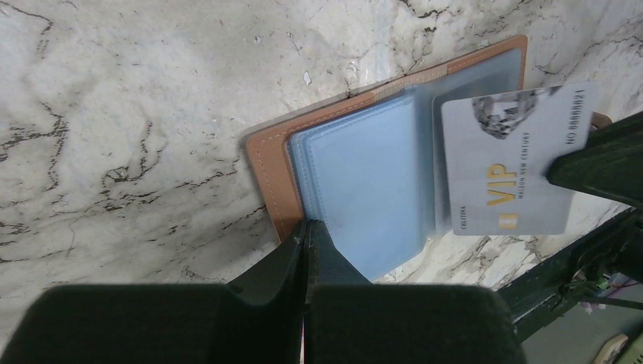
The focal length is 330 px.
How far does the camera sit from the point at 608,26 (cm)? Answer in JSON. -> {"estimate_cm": 20.9}
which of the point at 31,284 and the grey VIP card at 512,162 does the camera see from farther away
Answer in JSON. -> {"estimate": "grey VIP card at 512,162"}
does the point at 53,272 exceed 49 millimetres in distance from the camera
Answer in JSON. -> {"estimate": true}
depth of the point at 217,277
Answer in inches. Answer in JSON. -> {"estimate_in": 5.8}
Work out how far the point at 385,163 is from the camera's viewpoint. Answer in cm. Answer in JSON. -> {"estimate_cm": 15.4}
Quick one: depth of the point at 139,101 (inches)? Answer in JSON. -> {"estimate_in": 4.2}
